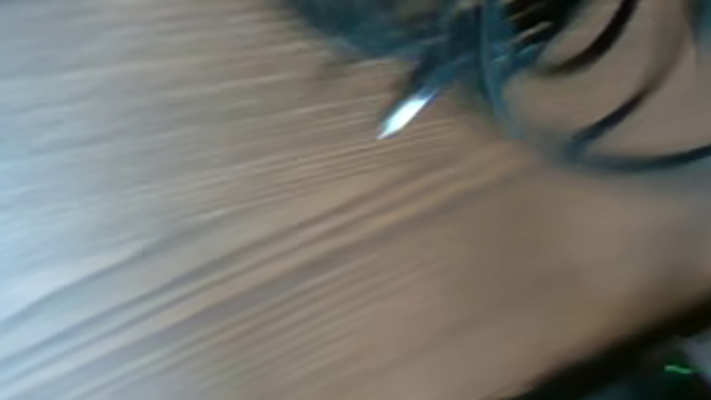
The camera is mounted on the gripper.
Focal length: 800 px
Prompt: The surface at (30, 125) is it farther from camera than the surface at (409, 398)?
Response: Nope.

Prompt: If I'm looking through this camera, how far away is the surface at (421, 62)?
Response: 27.0 cm.

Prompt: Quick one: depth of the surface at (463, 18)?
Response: 26.7 cm.

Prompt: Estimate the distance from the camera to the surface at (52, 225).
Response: 22.5 cm.

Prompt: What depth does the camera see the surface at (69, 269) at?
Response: 23.8 cm.

